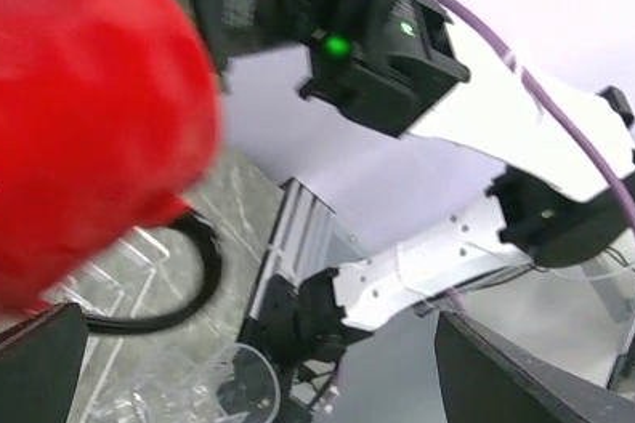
Input: Distance from the jaw tips to the red cup near (20,114) along the approach axis?
Output: ~1.2 inches.
Input: Relative to the hand, does the red cup near (20,114) fall on the left or right?
Output: Left.
